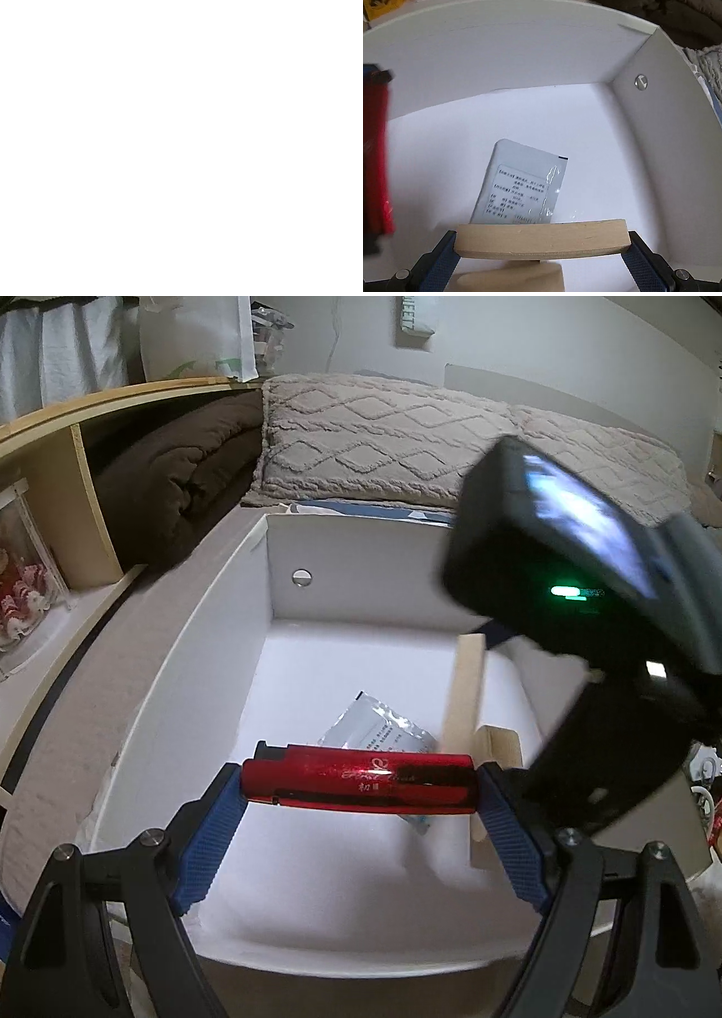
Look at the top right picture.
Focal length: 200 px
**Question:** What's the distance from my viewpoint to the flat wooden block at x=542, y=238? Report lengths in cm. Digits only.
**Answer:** 9.3

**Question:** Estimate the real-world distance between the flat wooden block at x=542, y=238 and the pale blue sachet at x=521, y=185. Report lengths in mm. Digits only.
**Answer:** 79

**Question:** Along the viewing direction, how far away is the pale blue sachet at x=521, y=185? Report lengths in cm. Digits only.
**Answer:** 16.8

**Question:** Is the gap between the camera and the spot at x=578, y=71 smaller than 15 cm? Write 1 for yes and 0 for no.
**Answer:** 0

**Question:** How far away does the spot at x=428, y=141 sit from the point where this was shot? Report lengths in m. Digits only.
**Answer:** 0.173

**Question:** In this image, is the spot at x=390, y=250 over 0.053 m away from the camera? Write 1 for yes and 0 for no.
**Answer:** 1

